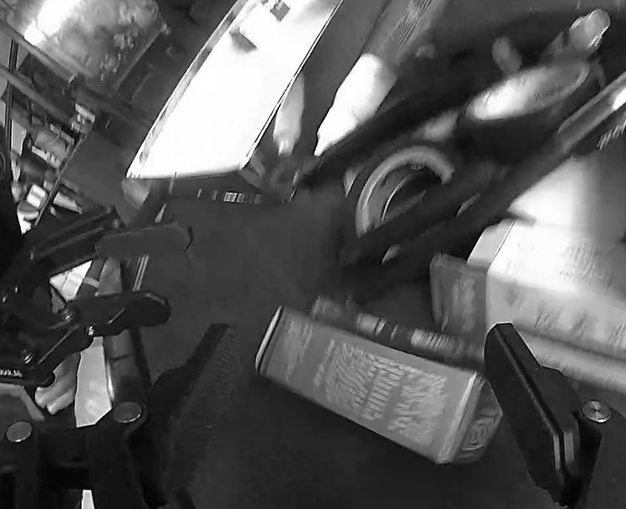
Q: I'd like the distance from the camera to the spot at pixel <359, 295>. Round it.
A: Approximately 7 inches.
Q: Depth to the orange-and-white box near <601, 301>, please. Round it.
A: Approximately 4 inches.
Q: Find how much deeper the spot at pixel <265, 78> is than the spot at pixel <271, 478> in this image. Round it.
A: Approximately 7 inches.
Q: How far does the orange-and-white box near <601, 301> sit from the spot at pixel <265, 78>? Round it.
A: Approximately 13 inches.
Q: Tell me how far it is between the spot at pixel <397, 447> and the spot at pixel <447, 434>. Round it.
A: Approximately 1 inch.
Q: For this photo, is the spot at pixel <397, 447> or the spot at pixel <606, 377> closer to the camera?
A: The spot at pixel <606, 377>.
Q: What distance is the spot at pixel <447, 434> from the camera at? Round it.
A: Approximately 4 inches.
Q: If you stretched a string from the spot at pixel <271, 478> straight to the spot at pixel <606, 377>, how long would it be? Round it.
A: Approximately 5 inches.
